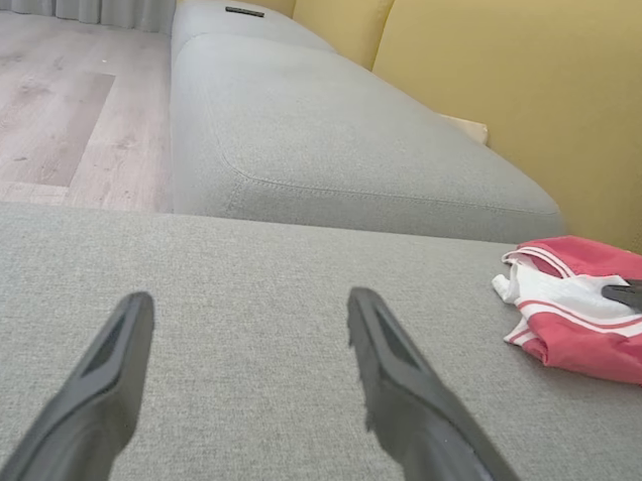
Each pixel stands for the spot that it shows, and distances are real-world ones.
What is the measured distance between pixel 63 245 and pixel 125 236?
46 mm

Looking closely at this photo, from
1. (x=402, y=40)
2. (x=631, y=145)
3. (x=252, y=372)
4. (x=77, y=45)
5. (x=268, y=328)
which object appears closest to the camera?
(x=252, y=372)

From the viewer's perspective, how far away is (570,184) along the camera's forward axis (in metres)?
0.87

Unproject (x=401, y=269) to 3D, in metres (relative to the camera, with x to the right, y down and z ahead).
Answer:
(0.062, 0.023, 0.400)

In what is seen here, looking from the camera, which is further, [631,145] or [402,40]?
[402,40]

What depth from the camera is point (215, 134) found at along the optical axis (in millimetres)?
743

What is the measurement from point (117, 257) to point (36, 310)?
75 mm

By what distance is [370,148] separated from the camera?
74.1 centimetres

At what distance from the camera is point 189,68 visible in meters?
1.17

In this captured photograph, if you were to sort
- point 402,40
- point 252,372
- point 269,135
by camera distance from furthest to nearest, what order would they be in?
point 402,40
point 269,135
point 252,372

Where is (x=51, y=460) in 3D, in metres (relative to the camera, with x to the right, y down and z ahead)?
(-0.037, 0.030, 0.062)

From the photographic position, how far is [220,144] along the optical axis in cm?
70.6

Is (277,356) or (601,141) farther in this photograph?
(601,141)

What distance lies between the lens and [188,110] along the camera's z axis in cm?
96.5

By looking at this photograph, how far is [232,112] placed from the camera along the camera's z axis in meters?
0.80

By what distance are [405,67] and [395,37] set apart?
0.15m

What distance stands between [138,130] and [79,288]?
1454 mm

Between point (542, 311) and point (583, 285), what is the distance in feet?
0.26

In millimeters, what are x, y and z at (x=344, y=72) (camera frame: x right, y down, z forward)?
(54, -410, 1240)

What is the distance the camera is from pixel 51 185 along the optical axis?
1.14m

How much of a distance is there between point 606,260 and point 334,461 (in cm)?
33.2

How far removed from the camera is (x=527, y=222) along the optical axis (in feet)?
2.53

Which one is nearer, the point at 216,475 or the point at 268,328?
the point at 216,475
